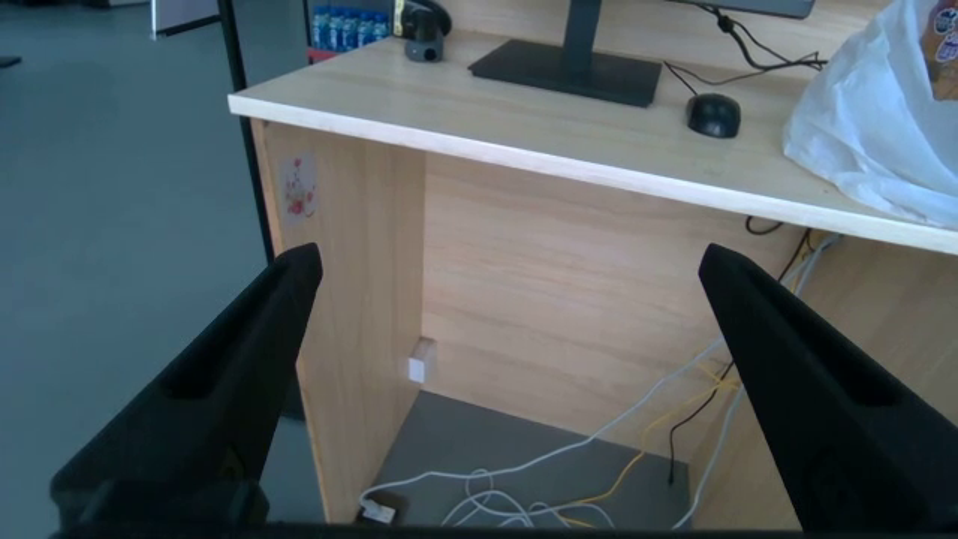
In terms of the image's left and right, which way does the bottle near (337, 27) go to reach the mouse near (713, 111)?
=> right
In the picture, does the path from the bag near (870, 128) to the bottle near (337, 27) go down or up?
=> up
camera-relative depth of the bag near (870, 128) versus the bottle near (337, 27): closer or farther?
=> closer
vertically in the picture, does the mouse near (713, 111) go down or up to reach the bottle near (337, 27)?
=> up
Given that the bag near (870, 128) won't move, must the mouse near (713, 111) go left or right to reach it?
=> right
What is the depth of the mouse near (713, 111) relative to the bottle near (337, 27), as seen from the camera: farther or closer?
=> closer
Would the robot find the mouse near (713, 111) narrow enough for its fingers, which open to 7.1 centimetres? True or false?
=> true
